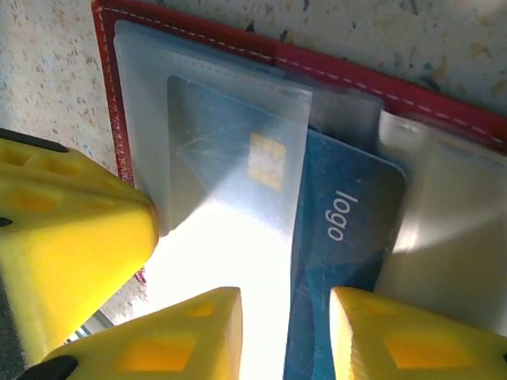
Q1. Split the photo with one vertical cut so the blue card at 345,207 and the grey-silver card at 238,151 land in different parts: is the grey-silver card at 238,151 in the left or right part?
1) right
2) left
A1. 2

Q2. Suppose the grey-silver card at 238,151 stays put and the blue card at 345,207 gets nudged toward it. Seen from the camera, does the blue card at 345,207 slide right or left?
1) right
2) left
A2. 2

